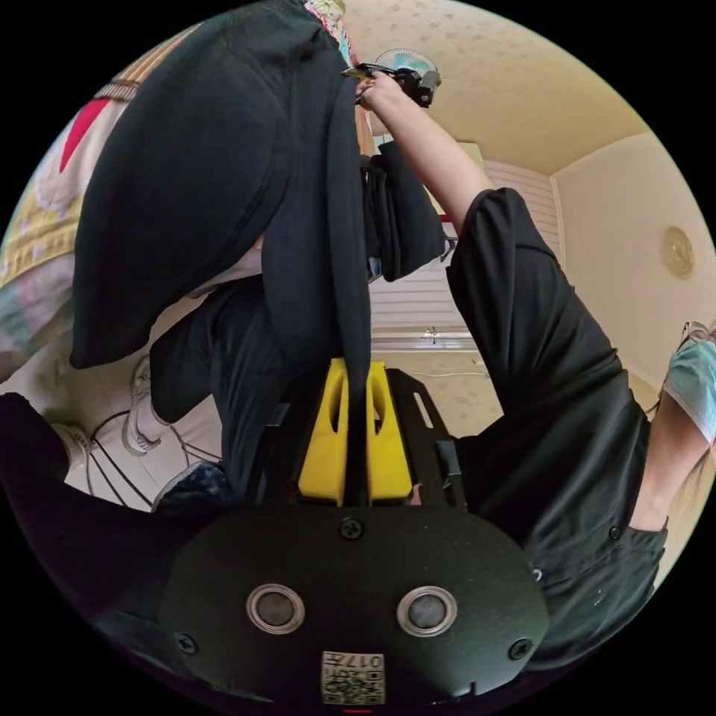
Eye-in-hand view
Query: Along the viewing direction, how far away is the surface at (325, 488)?
Result: 0.062 m
Query: Along the viewing direction, how far away is the surface at (278, 436)?
Result: 0.076 m
Query: Along the viewing direction, how far away is the surface at (422, 491)?
Result: 0.061 m
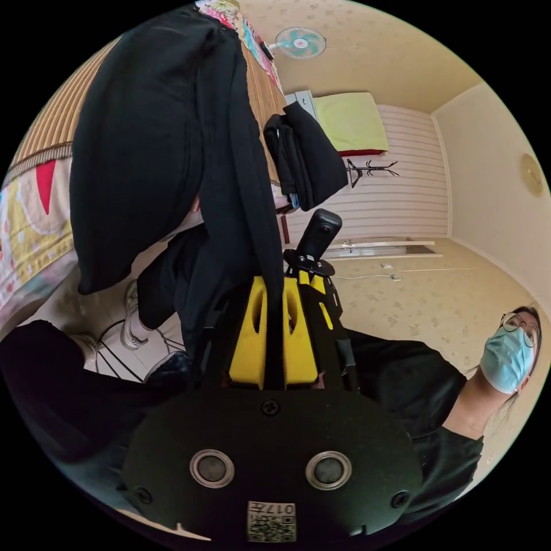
Query: Along the viewing direction, how far away is the surface at (286, 197)?
Result: 0.748 m
Query: Along the viewing direction, how far away is the surface at (297, 364)?
Result: 0.066 m
Query: Along the viewing direction, how far away is the surface at (348, 412)?
Result: 0.043 m
